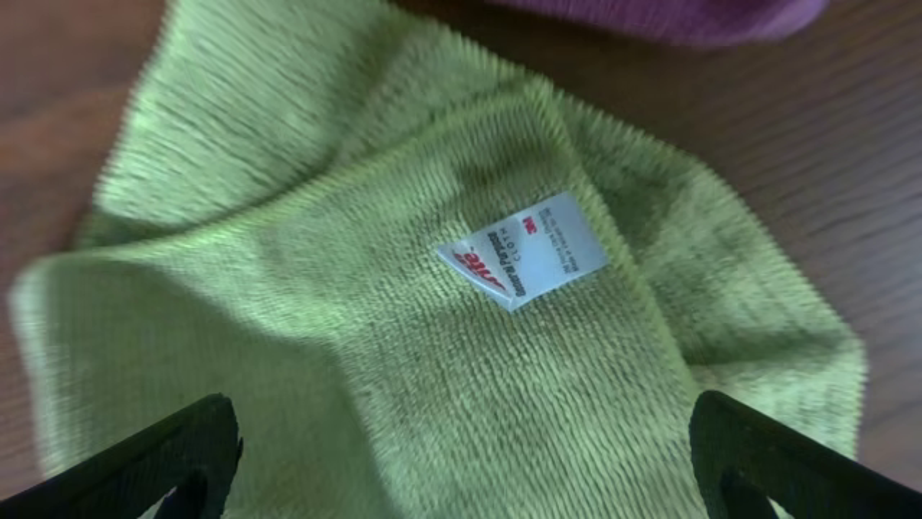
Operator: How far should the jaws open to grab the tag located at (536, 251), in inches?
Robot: About 0.8 inches
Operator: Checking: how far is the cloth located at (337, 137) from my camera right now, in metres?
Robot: About 0.124 metres
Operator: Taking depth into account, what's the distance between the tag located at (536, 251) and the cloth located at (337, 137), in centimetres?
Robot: About 6.0 centimetres
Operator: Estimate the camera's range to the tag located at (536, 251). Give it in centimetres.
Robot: About 11.1 centimetres
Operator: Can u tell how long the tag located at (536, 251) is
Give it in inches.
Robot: About 1.2 inches
